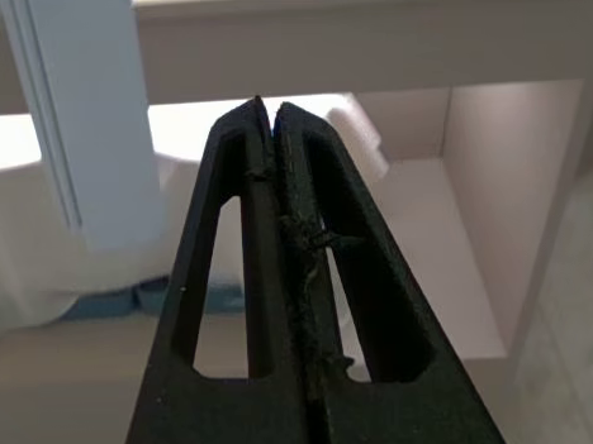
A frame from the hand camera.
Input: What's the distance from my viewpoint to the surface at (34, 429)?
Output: 100.7 cm
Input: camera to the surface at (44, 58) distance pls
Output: 30.7 cm
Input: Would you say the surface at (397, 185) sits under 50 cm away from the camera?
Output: no
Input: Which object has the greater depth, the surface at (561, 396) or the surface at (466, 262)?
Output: the surface at (561, 396)
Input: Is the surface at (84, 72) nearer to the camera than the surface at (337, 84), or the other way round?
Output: the surface at (84, 72)
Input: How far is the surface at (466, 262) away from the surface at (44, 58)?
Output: 82.6 cm
